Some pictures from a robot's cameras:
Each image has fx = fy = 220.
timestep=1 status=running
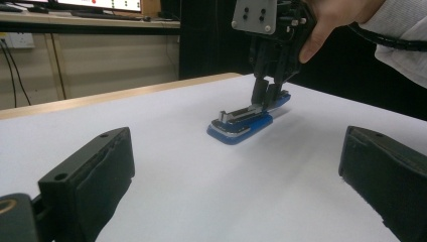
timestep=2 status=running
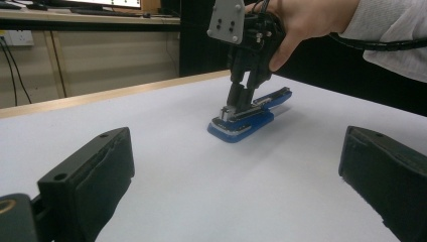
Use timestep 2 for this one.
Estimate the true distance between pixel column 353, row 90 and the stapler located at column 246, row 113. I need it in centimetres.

62.1 cm

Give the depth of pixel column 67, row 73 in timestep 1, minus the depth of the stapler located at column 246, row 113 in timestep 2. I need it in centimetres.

89.0 cm

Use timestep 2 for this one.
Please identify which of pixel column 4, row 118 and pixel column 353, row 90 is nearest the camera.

Pixel column 4, row 118

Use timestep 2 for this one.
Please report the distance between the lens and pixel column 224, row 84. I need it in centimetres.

55.7 cm

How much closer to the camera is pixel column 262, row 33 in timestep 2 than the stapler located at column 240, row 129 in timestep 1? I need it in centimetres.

7.9 cm

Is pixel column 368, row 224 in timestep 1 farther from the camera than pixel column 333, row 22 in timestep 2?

No

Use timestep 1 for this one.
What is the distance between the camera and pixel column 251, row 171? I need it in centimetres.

27.7 cm

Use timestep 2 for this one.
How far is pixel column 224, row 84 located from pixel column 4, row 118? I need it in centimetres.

42.0 cm

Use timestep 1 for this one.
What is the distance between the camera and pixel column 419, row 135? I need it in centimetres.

44.1 cm

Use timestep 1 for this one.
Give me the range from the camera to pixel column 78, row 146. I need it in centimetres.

28.4 cm

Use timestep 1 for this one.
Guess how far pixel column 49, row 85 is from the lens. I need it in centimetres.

121.8 cm

